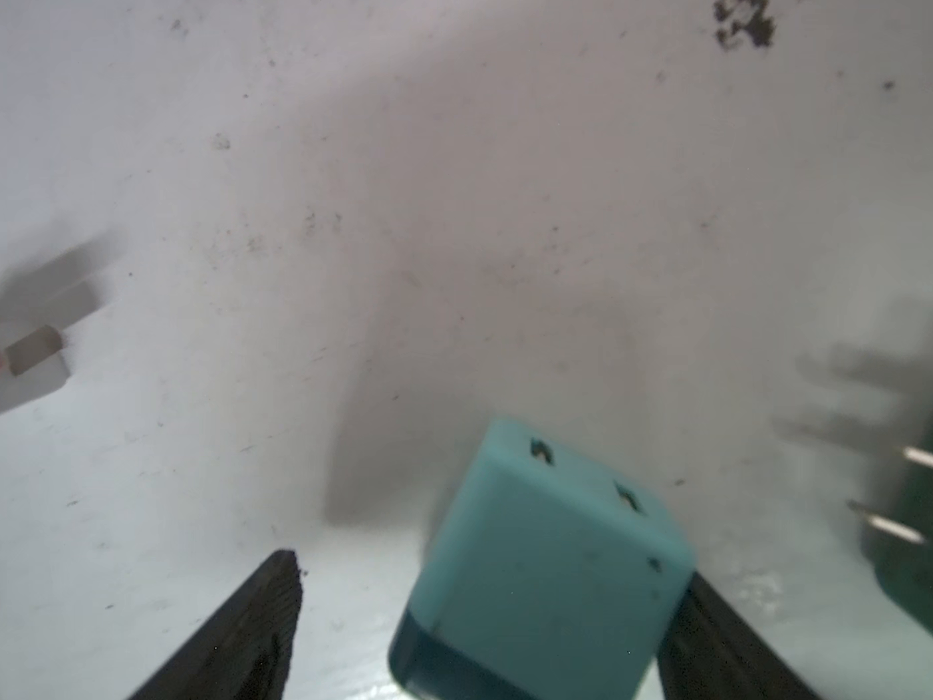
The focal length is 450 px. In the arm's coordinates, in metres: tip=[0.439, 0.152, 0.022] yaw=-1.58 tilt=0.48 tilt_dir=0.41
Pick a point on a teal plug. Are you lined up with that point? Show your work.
Teal plug: pixel (549, 566)
Where the gripper would land: (468, 571)
Error right in the image ≈ 0.017 m
Error up in the image ≈ 0.012 m
Image right, in the arm's axes = (cos(yaw), sin(yaw)) = (cos(-1.58), sin(-1.58)) = (-0.009, -1.000)
Image up, in the arm's axes = (-sin(yaw), cos(yaw)) = (1.000, -0.009)
Move = error right × image right + error up × image up = 0.017 × (-0.009, -1.000) + 0.012 × (1.000, -0.009) = (0.012, -0.017) m
Target = tip + move = (0.439, 0.152) + (0.012, -0.017) = (0.451, 0.135) m
Distance to move = √(0.012² + (-0.017)²) = 0.021 m
Lined up (within 0.02 m)? 0.021 ≥ 0.02, so no
